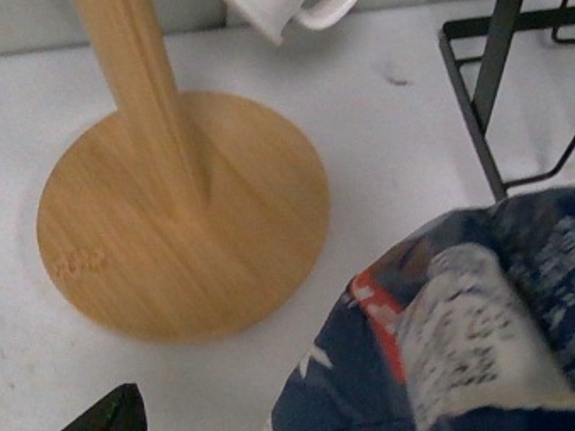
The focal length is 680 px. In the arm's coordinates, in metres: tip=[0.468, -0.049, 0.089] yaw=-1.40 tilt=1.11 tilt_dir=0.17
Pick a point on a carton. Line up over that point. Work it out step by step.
Carton: pixel (552, 425)
Going straight down, the gripper lands at: (407, 392)
Offset right in the picture: about 0.007 m
Offset up in the picture: about -0.020 m
Picture right, in the arm's axes = (cos(yaw), sin(yaw)) = (cos(-1.40), sin(-1.40)) = (0.170, -0.985)
Picture up, in the arm's axes = (-sin(yaw), cos(yaw)) = (0.985, 0.170)
Move = offset right * picture right + offset up * picture up = 0.007 * (0.170, -0.985) + (-0.020) * (0.985, 0.170) = (-0.019, -0.010) m
Target = tip + move = (0.468, -0.049) + (-0.019, -0.010) = (0.449, -0.059) m
Distance to move = sqrt((-0.019)^2 + (-0.010)^2) = 0.021 m
Lined up before the move (within 0.02 m)? 0.021 >= 0.02, so no
